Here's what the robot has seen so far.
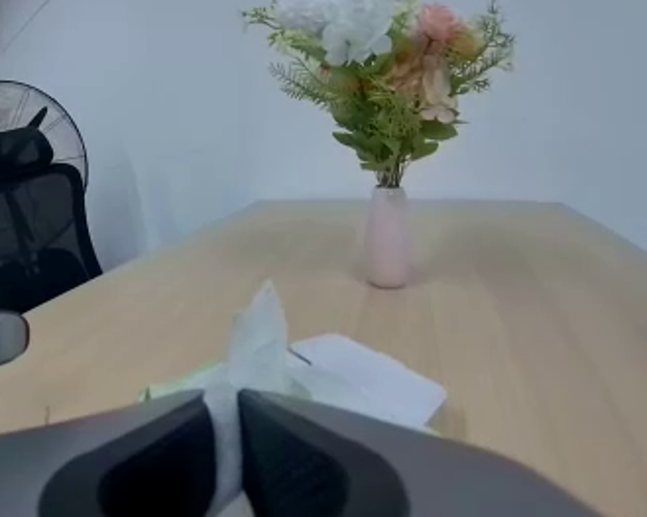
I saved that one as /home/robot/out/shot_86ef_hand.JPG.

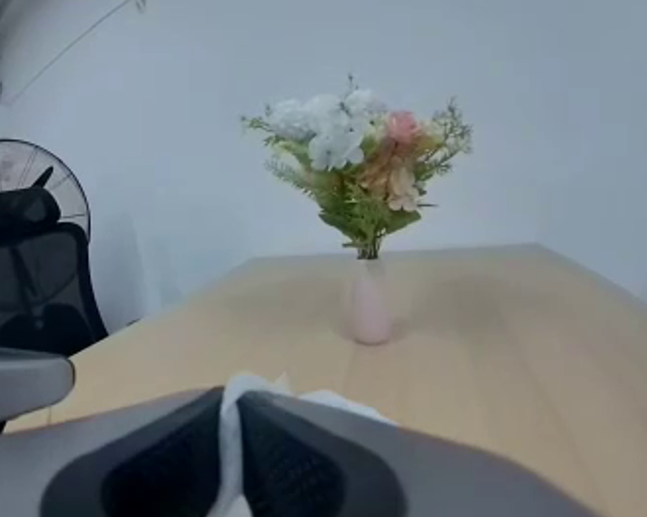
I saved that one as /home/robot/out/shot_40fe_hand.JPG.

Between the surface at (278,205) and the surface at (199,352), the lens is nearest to the surface at (199,352).
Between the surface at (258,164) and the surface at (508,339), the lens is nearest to the surface at (508,339).
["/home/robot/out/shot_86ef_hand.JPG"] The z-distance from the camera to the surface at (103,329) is 29.0 cm.
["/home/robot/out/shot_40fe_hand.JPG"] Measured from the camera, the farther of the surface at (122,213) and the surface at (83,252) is the surface at (122,213).
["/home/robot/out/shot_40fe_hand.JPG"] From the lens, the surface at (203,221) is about 114.4 cm away.
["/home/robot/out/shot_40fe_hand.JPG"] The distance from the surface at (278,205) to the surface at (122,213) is 84.0 cm.
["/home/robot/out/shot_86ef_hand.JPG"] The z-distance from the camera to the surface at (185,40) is 88.1 cm.
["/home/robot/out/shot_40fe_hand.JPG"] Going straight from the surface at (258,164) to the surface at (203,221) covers 34.1 cm.
